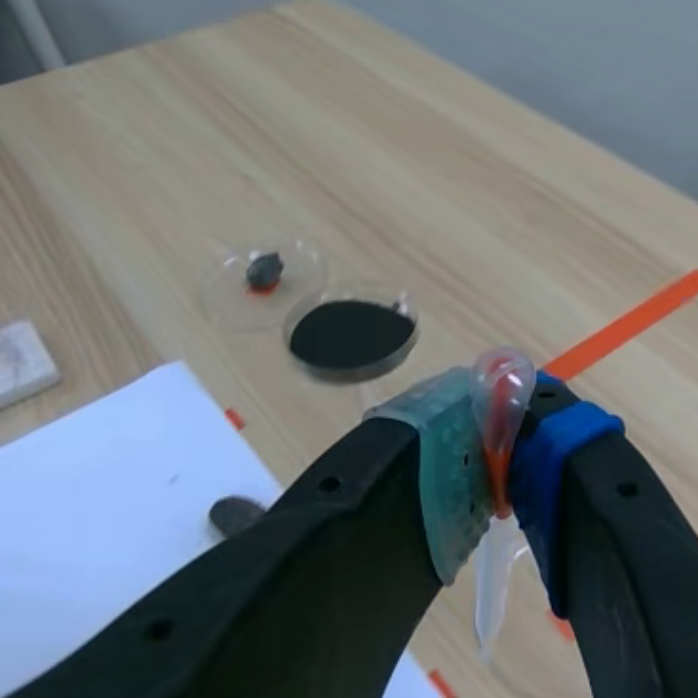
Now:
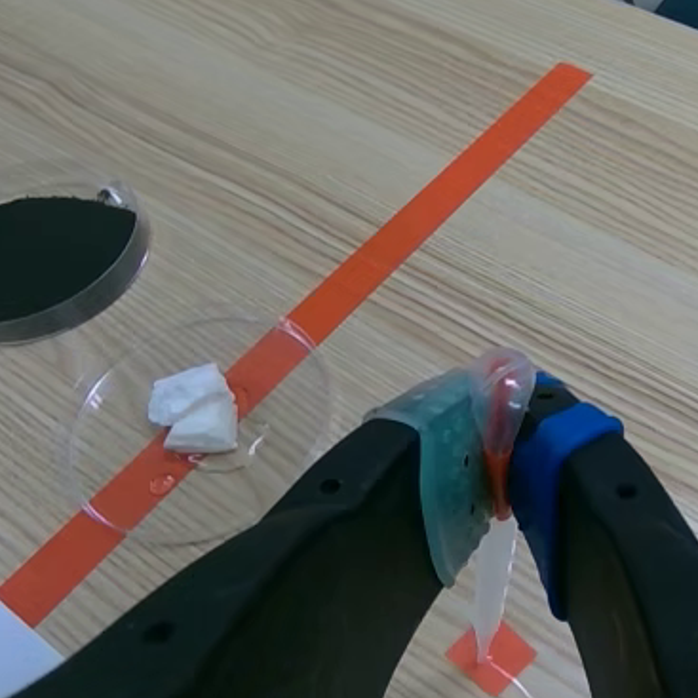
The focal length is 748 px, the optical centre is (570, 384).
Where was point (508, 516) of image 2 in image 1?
on the gripper
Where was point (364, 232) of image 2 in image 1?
[546, 359]
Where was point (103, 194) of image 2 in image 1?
[396, 305]
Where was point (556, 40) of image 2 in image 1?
[697, 253]
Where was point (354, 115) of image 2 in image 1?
[554, 281]
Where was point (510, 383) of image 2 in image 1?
moved
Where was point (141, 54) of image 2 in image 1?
[430, 220]
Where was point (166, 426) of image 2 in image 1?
hidden
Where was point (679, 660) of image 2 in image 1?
on the gripper
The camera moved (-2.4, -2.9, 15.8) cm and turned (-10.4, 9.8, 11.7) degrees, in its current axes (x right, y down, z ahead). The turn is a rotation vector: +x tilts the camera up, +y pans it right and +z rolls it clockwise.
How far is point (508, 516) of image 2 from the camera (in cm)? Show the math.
Match in image 1: it moves with the camera, so can't triangulate
Depth ≈ 12.4 cm
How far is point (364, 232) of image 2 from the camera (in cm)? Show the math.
Match in image 1: (546, 359)
Lens distortion: small
Without the rotation = (546, 359) rotated by (10.4, -9.8, -11.7) degrees = (395, 238)
Disparity in x = 395 − 364 = 31 px
Pixels from centre = 395 − 570 = -175 px
Depth = (focal length × move right − pixels from centre × move ahead) ÷ disparity = (748 × (-2.4) − (-175) × 15.8) ÷ 31 = (-1795.2 − (-2765)) ÷ 31 = 969.8 ÷ 31 = 31.3 cm
